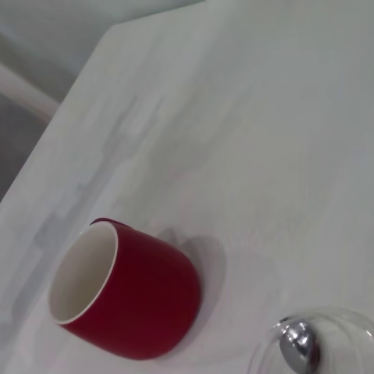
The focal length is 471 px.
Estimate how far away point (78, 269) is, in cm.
36.4
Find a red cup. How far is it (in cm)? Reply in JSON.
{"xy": [128, 297], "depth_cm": 31.4}
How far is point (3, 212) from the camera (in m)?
0.77
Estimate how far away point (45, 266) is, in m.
0.57
